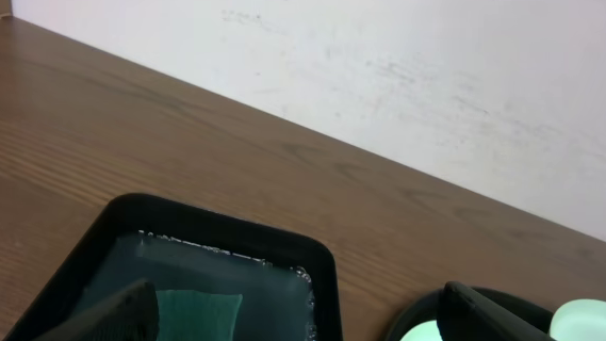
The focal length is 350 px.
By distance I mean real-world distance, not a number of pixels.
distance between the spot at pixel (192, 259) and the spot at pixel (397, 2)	45 cm
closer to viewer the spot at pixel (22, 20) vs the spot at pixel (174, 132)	the spot at pixel (174, 132)
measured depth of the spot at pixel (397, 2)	50 cm
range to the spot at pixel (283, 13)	53 cm
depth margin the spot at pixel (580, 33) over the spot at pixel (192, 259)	21 cm
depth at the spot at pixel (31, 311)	19 cm
